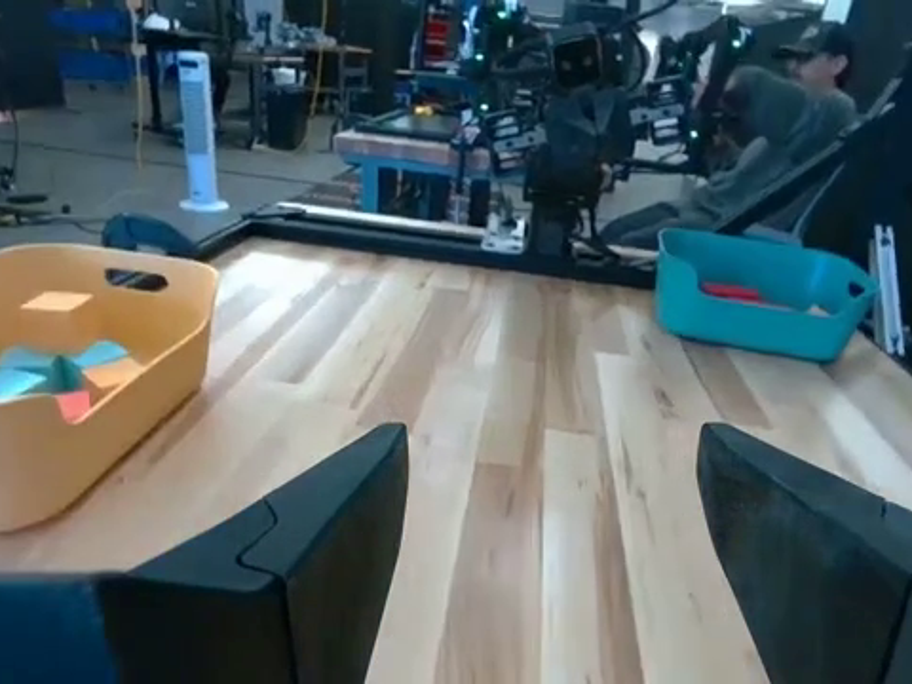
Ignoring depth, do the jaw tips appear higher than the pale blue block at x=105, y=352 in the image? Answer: No.
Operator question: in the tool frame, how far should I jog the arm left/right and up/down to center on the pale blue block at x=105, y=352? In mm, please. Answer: It's 262 millimetres left and 79 millimetres down.
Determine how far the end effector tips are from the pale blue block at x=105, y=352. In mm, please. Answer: Close to 379 millimetres.
